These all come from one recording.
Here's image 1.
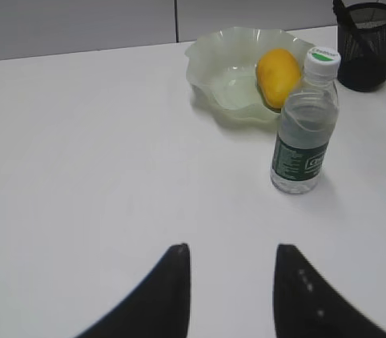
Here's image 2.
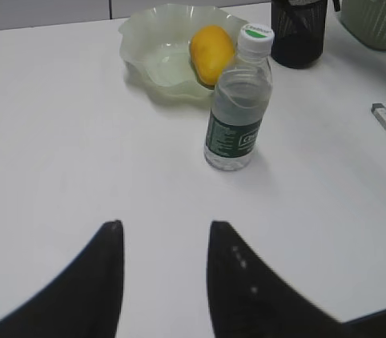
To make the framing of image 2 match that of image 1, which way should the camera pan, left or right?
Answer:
Left
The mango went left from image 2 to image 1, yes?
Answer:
No
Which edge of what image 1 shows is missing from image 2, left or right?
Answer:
Left
